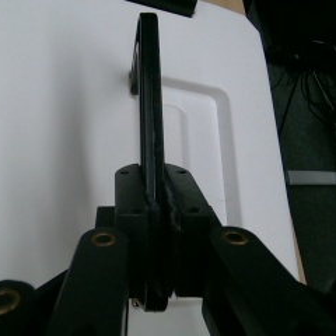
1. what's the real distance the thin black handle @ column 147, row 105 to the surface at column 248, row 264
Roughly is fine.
7 cm
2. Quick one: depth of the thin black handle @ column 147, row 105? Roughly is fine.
11 cm
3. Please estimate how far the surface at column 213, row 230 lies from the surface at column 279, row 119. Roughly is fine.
157 cm
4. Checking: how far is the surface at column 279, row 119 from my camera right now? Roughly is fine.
154 cm
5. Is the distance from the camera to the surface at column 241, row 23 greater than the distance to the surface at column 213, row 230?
yes
